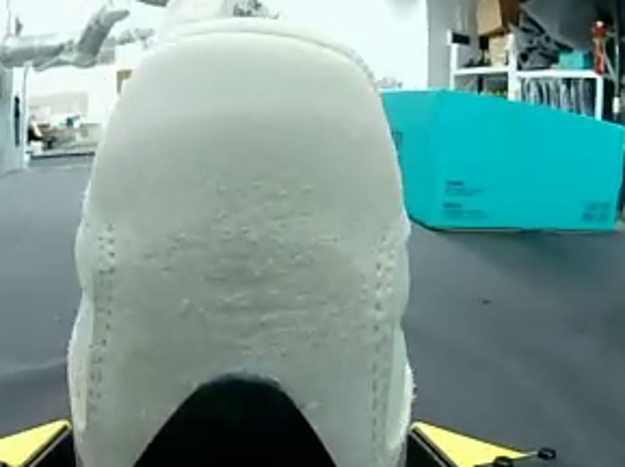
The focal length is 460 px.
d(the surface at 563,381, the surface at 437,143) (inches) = 11.3
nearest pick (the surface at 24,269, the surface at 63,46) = surface at 24,269
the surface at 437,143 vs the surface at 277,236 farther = surface at 437,143
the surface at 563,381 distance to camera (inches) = 7.4
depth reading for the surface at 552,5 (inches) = 110.5
